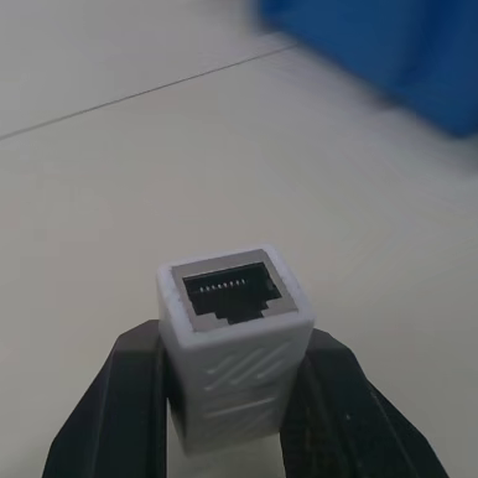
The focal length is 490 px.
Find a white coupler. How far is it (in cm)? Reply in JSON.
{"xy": [237, 337], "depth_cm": 7.0}
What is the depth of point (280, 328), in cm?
7.1
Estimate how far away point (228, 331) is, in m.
0.071
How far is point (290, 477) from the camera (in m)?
0.080
